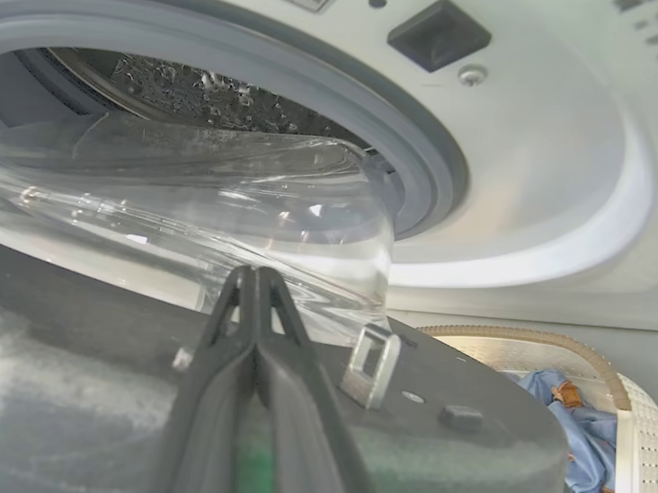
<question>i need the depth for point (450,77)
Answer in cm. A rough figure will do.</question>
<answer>16 centimetres.</answer>
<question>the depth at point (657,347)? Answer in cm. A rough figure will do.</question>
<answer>46 centimetres.</answer>
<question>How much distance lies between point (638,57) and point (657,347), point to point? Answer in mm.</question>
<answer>413 millimetres.</answer>
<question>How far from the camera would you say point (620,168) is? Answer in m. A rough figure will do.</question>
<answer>0.19 metres.</answer>
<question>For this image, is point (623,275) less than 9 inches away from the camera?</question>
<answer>Nope.</answer>
